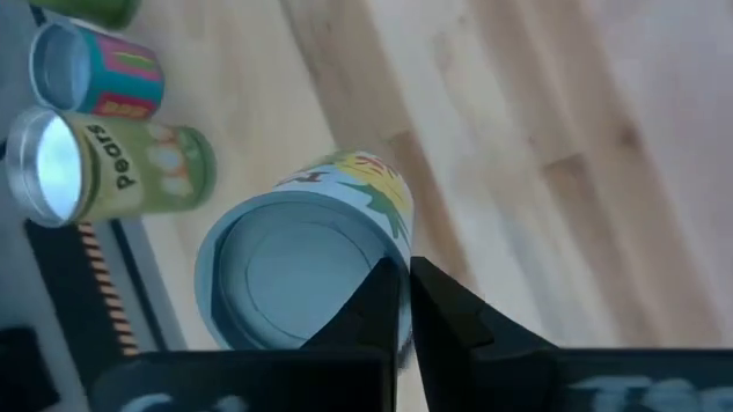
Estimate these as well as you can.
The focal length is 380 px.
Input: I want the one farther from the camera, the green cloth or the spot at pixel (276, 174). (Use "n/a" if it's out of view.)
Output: n/a
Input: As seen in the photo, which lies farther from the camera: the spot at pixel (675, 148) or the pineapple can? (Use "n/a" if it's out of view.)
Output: The spot at pixel (675, 148)
